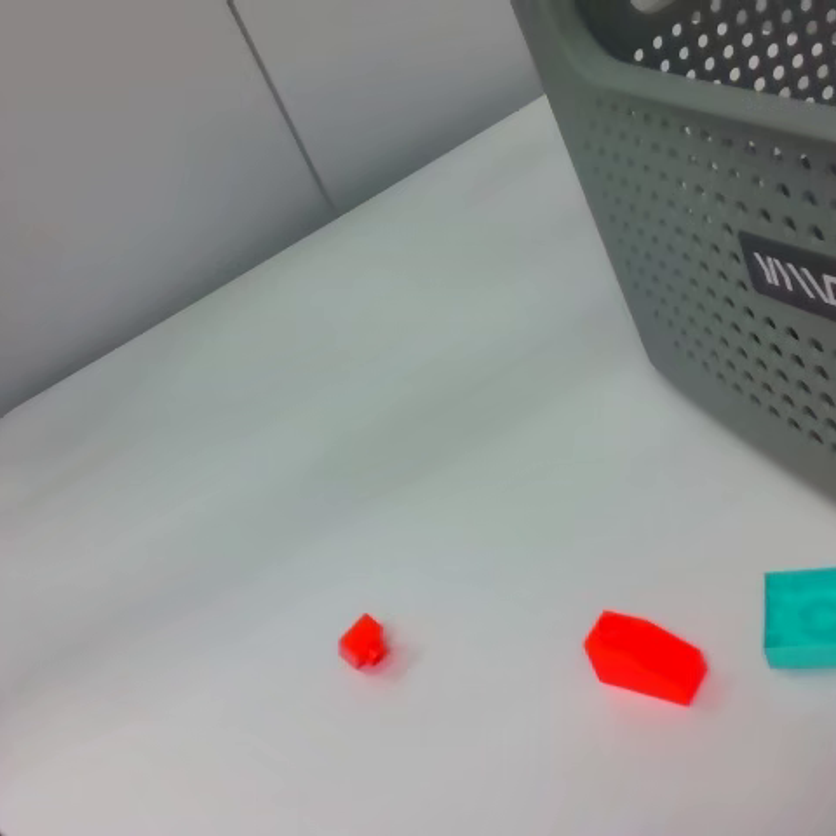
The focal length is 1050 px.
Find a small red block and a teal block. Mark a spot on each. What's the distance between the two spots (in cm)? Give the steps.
Small red block: pixel (363, 640), depth ≈ 38.9 cm
Teal block: pixel (817, 617), depth ≈ 31.5 cm
Offset across the image ≈ 13.6 cm
Depth offset = 38.9 − 31.5 = 7.4 cm
Distance = √(offset across the image² + depth offset²) = √(13.6² + 7.4²) = 15.5 cm
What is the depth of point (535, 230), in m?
0.60
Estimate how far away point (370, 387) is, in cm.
55.2
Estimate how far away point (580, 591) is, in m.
0.38
